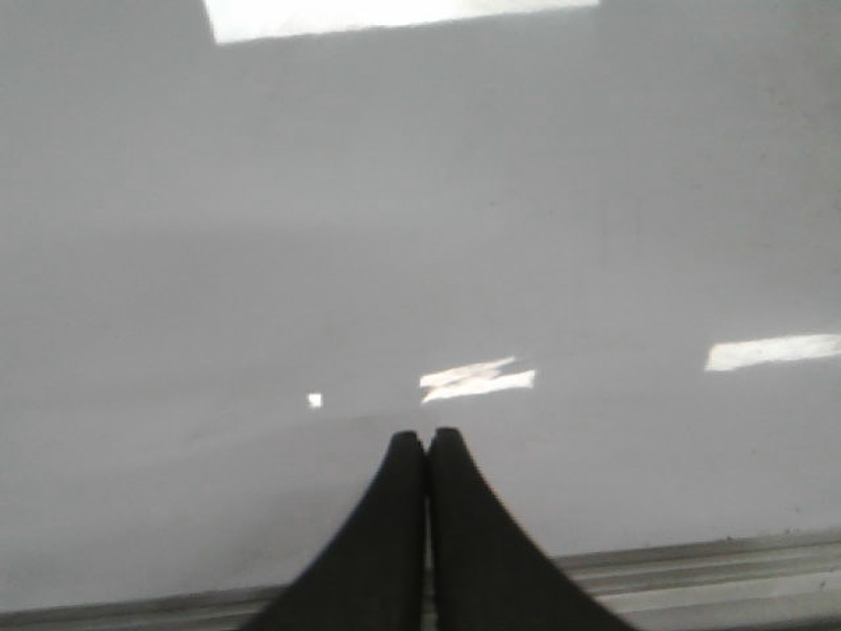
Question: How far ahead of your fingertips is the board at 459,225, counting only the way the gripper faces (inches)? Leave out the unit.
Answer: 2.4

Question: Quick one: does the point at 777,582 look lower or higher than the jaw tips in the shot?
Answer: Lower

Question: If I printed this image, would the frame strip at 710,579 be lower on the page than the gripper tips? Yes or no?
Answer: Yes

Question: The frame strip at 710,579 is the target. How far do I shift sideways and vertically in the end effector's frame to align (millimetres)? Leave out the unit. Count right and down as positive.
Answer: +65, +41

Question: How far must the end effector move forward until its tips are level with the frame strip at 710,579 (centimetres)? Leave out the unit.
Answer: 1.8

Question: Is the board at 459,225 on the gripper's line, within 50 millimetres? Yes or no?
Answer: Yes

